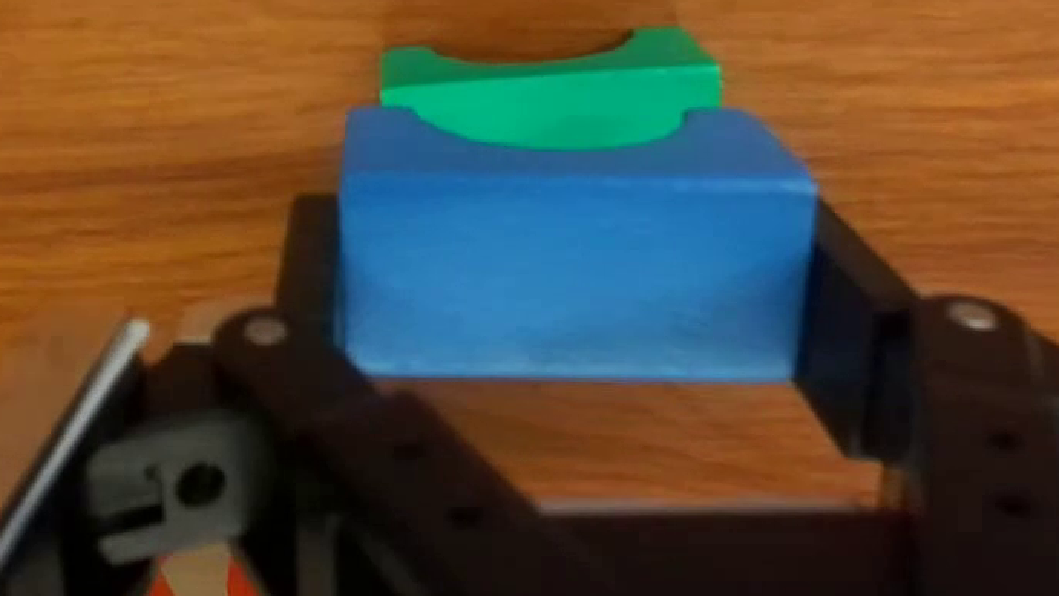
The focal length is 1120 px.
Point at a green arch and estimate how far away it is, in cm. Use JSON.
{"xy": [554, 104], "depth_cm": 16.9}
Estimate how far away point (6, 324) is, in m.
0.266
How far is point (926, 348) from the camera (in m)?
0.116
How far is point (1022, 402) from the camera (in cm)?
10.2
